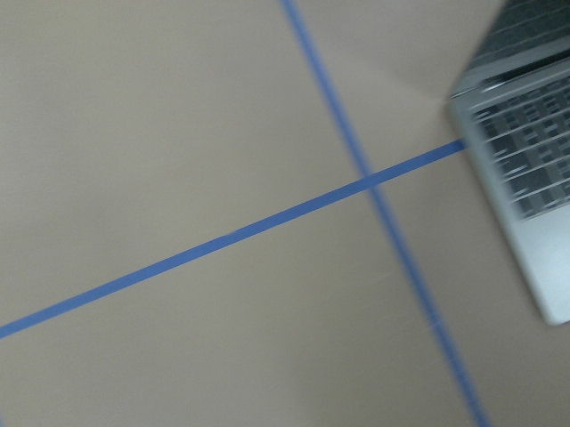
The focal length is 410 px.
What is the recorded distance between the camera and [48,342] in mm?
357

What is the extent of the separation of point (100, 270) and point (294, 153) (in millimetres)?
196

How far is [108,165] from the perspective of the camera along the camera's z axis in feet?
1.172

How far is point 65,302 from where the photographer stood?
0.357 meters

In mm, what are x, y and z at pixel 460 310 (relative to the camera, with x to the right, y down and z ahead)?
(149, 81, 351)

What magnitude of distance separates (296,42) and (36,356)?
13.92 inches

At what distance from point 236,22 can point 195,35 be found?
3.7 cm

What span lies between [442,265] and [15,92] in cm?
39.8

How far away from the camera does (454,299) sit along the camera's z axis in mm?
351

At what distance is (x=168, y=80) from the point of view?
1.175 feet

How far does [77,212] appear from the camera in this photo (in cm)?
35.7

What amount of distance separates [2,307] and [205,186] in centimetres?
20.6

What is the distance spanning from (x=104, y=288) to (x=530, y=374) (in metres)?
0.372

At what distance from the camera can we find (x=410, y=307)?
13.85 inches

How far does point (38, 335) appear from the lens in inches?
14.05

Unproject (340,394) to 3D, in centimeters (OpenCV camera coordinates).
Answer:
(4.7, 15.3, 35.2)

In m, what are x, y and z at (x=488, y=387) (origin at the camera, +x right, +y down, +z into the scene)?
(0.173, 0.146, 0.350)

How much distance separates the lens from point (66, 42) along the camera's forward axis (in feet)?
1.179
